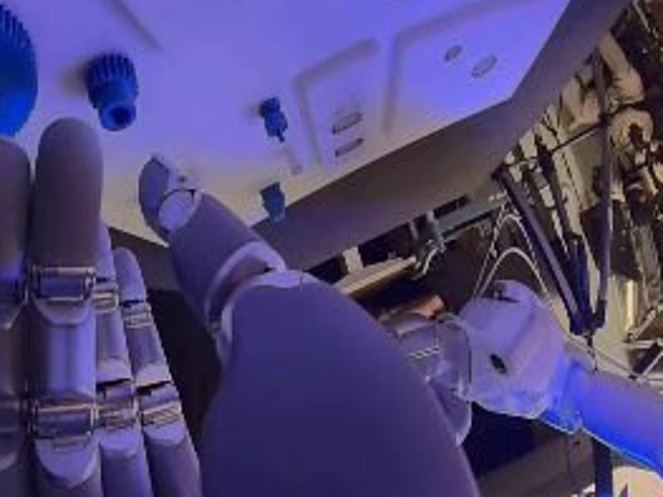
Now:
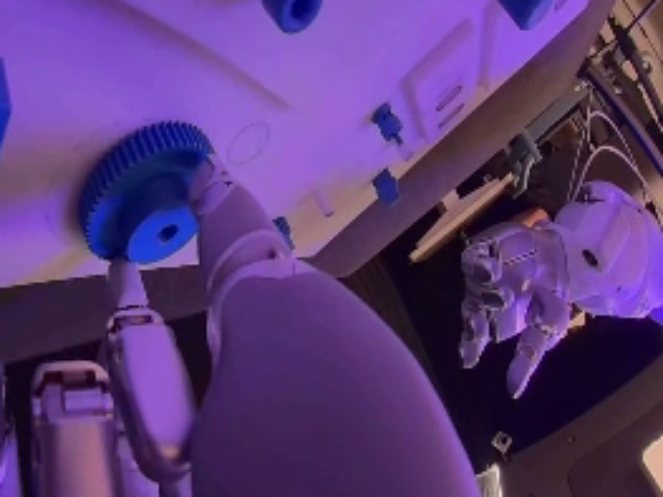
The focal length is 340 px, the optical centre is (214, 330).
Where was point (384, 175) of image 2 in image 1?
[273, 189]
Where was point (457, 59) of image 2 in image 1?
[358, 76]
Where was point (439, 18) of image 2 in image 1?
[342, 19]
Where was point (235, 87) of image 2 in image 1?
out of view
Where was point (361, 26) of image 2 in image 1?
out of view
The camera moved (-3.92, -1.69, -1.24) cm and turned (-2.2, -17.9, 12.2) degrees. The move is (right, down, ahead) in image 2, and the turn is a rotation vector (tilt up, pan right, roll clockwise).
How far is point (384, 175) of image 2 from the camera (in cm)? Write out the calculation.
Same point in image 1: (273, 189)
Lens distortion: too large to triangulate
Estimated depth ≈ 26.5 cm
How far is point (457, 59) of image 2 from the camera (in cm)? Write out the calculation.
Same point in image 1: (358, 76)
Lens distortion: too large to triangulate
Estimated depth ≈ 14.4 cm
